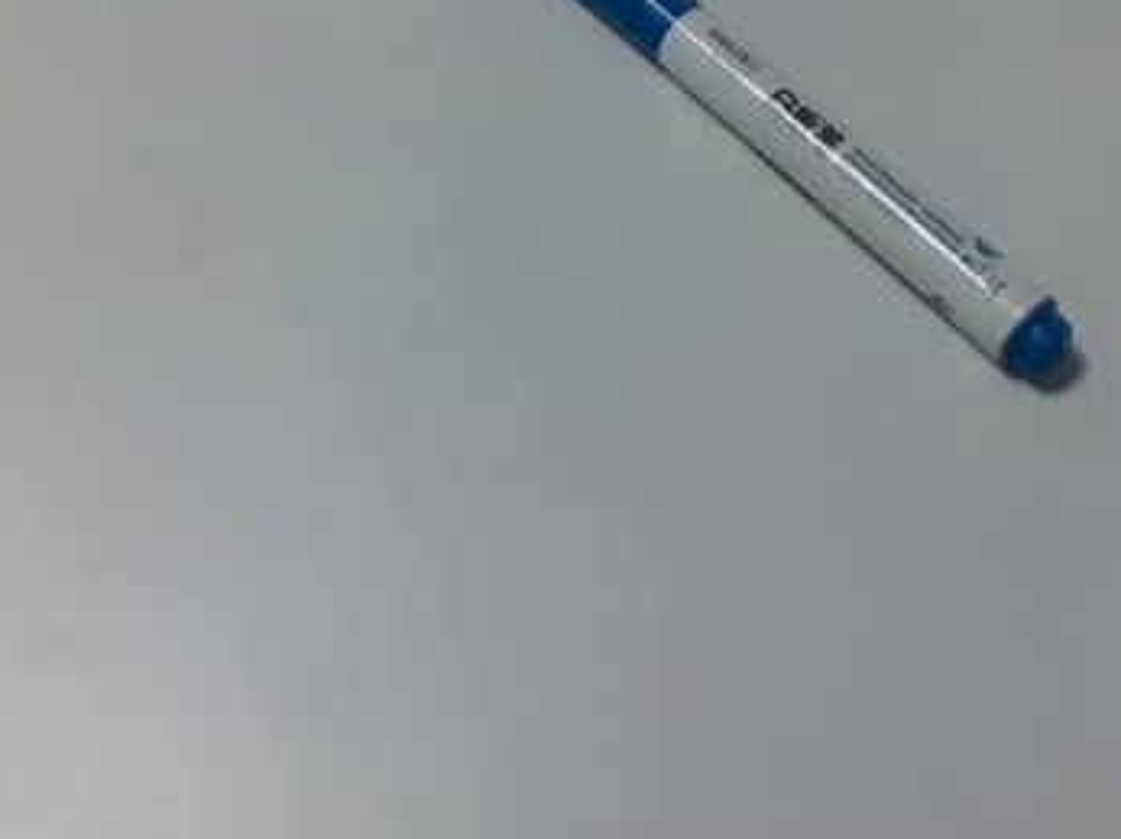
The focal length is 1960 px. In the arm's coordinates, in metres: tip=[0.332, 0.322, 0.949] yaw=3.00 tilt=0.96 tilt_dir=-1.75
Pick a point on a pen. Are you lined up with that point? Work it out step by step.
Pen: at (818, 144)
Going straight down, the gripper lands: below the picture
Gap right in the picture ≈ 0.039 m
Gap up in the picture ≈ 0.173 m
Picture right, in the arm's axes = (cos(yaw), sin(yaw)) = (cos(3.00), sin(3.00)) = (-0.990, 0.141)
Picture up, in the arm's axes = (-sin(yaw), cos(yaw)) = (-0.141, -0.990)
Move = gap right × picture right + gap up × picture up = 0.039 × (-0.990, 0.141) + 0.173 × (-0.141, -0.990) = (-0.063, -0.166) m
New position = tip + move = (0.332, 0.322) + (-0.063, -0.166) = (0.269, 0.156) m
Distance to move = √((-0.063)² + (-0.166)²) = 0.178 m
Lined up (within 0.02 m)? 0.178 ≥ 0.02, so no
